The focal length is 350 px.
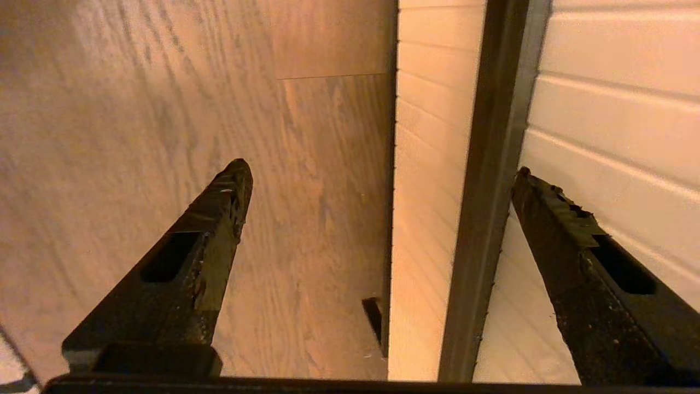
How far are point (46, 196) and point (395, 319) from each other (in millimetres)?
383

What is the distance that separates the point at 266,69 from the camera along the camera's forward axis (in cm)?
36.0

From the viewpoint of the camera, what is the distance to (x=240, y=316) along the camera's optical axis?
0.488 metres

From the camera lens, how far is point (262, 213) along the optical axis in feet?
1.408

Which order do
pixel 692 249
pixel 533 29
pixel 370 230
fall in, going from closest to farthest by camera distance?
1. pixel 692 249
2. pixel 533 29
3. pixel 370 230

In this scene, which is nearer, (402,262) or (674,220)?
(674,220)

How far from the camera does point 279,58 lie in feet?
1.178

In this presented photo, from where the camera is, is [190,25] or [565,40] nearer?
[565,40]

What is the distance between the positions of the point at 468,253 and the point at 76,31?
367mm

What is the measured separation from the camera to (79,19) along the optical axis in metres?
0.301

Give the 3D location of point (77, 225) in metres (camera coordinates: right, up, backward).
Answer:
(-0.290, -0.029, -0.374)

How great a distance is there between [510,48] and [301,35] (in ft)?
0.866

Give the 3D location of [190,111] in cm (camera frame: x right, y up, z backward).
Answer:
(-16.2, 8.8, -35.7)

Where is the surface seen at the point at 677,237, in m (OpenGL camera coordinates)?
(0.097, -0.012, -0.102)

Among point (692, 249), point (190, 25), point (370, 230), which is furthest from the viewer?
point (370, 230)

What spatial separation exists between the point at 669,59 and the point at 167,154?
1.283ft

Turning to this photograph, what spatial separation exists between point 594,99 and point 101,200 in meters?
0.429

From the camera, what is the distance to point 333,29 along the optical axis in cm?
36.1

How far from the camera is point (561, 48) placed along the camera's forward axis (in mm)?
132

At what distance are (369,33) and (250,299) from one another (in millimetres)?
367

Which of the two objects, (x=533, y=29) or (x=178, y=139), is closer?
(x=533, y=29)

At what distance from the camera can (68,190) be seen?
1.172ft

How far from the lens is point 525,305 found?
0.169 meters
